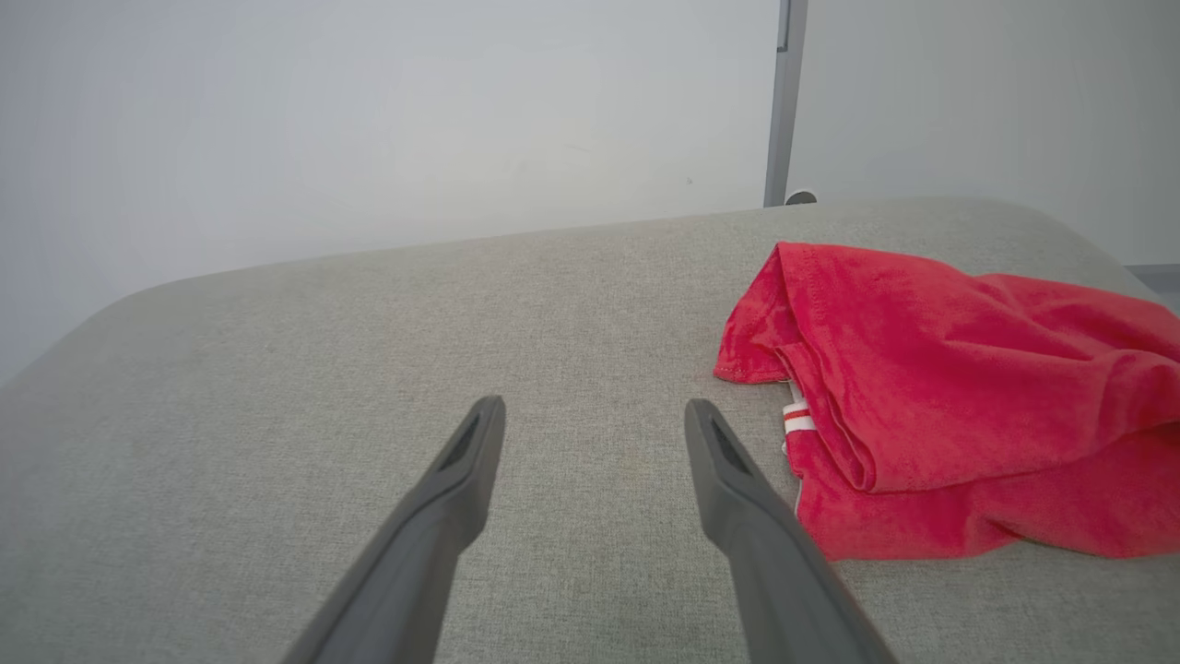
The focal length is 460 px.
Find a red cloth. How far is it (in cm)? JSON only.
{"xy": [989, 384], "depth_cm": 19.0}
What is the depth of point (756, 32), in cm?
51.4
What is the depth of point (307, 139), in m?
0.625
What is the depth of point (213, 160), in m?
0.646
